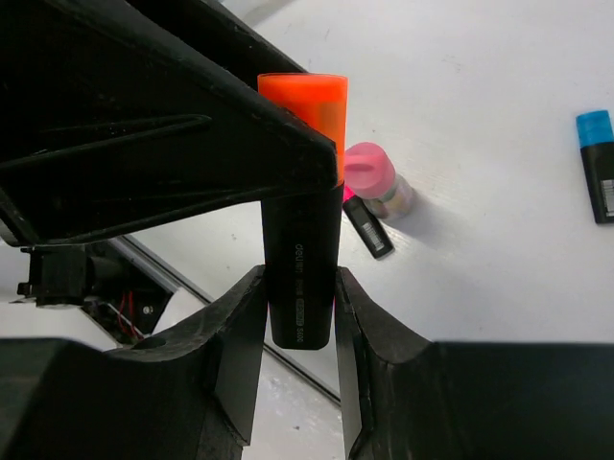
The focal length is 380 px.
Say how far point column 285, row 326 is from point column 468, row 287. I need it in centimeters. A straight line from point column 285, row 326 to point column 468, row 287 would be 28.2 cm long.
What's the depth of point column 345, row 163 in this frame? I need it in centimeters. From where the picture was taken, point column 345, row 163 is about 30.5 cm away.
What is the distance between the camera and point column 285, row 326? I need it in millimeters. Along the camera's viewing axis, point column 285, row 326 is 144 mm out.
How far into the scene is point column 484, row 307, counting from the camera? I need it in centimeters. The distance from the camera to point column 484, row 307 is 36.3 cm.
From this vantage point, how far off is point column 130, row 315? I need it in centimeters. Looking through the camera, point column 130, row 315 is about 52.9 cm away.
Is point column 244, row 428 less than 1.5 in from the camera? No
